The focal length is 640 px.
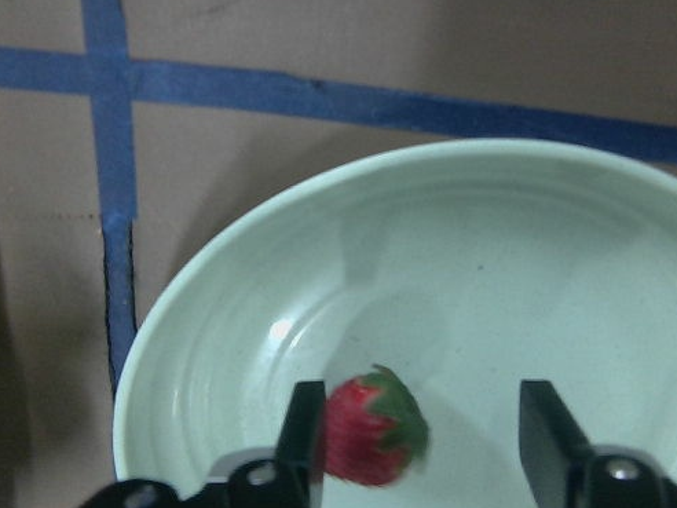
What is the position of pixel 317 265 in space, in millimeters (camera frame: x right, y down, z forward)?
(-6, 3, 170)

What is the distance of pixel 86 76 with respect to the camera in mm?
159

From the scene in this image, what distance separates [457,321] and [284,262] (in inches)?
2.12

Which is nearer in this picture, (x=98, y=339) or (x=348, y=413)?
(x=348, y=413)

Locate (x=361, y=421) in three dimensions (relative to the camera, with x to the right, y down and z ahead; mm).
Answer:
(6, 45, 174)

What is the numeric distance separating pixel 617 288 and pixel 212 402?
120 millimetres

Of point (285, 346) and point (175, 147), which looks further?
point (285, 346)

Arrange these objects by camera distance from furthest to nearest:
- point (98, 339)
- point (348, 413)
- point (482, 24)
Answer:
point (98, 339)
point (348, 413)
point (482, 24)

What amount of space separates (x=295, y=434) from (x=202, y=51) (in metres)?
0.091

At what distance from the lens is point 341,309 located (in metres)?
0.181

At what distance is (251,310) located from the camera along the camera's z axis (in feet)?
0.576

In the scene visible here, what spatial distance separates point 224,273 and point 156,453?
64 mm

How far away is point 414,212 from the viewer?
0.526 feet

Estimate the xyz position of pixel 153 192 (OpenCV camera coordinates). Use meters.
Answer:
(-0.048, -0.016, 0.172)

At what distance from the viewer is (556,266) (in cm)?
17.3

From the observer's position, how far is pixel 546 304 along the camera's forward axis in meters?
0.179

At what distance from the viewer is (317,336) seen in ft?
0.608

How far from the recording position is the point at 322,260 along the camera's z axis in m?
0.169

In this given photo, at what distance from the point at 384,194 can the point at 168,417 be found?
9.1 cm

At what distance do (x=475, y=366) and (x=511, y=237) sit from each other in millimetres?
45

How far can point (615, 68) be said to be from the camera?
153 millimetres

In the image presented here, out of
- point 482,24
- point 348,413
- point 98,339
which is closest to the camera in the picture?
point 482,24

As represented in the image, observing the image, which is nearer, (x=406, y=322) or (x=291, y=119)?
(x=291, y=119)
